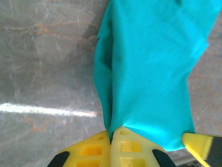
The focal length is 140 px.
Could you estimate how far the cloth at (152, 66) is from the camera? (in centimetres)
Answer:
around 19.6 cm
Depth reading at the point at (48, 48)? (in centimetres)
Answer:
around 12.8 cm
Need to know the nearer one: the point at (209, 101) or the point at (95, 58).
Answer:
the point at (95, 58)
